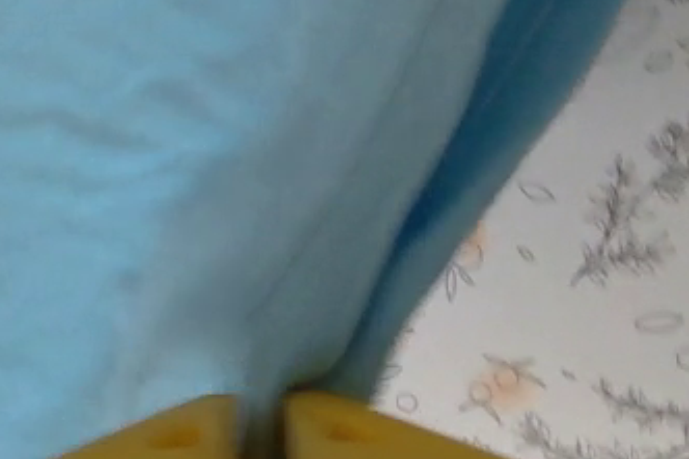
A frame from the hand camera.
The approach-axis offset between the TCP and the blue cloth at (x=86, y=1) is 18.5 centimetres.
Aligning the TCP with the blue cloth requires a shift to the left.
